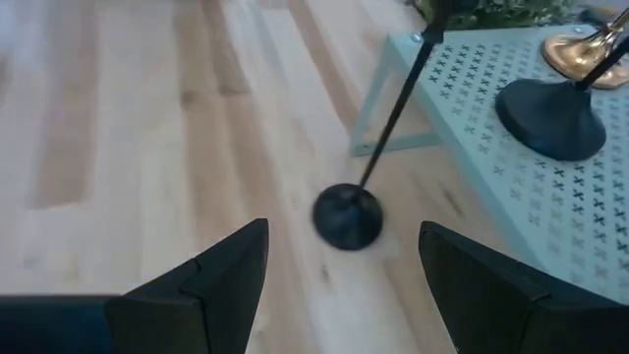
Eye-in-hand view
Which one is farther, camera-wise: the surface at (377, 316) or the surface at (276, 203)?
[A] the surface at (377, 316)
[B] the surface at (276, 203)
B
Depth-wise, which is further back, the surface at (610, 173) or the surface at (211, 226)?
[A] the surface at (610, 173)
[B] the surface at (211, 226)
B
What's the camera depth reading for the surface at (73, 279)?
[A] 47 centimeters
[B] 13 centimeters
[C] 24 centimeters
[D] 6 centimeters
C
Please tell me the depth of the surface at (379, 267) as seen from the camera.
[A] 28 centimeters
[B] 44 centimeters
A
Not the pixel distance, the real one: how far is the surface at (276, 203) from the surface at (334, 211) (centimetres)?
6 centimeters.
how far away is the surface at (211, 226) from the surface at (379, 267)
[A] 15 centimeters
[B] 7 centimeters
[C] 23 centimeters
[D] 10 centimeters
A
